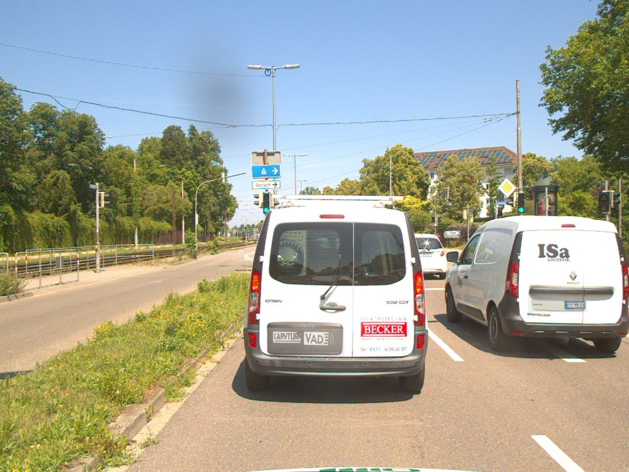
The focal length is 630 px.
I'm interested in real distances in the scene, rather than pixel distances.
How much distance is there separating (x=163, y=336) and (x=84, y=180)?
64972mm

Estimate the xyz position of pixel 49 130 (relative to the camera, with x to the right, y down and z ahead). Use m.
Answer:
(-26.94, -10.21, 65.55)

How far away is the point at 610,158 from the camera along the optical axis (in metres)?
38.6

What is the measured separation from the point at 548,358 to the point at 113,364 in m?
5.33

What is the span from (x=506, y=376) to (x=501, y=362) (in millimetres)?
895

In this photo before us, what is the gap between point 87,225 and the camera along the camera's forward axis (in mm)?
60809

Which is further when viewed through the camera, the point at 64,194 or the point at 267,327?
the point at 64,194

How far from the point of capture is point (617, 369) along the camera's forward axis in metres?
7.36

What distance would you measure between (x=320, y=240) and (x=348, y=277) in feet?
6.25

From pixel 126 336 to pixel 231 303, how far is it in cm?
383

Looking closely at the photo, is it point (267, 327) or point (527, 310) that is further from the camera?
point (527, 310)

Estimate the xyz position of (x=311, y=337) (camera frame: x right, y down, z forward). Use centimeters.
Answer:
(-2, 85, 559)

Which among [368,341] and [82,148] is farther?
[82,148]

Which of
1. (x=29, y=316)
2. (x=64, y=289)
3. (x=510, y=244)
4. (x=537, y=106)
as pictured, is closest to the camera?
(x=510, y=244)

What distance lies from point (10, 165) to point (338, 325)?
4441 cm

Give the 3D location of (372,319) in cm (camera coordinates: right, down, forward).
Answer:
(51, 70, 560)

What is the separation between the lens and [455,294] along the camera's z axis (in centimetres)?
1119

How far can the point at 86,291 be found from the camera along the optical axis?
18501mm

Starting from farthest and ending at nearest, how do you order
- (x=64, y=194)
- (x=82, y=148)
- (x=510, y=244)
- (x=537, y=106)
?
1. (x=82, y=148)
2. (x=64, y=194)
3. (x=537, y=106)
4. (x=510, y=244)

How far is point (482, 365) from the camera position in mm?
7459

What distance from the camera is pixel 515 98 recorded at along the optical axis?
40.0 metres

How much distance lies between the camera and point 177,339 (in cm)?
722

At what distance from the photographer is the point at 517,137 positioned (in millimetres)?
40146
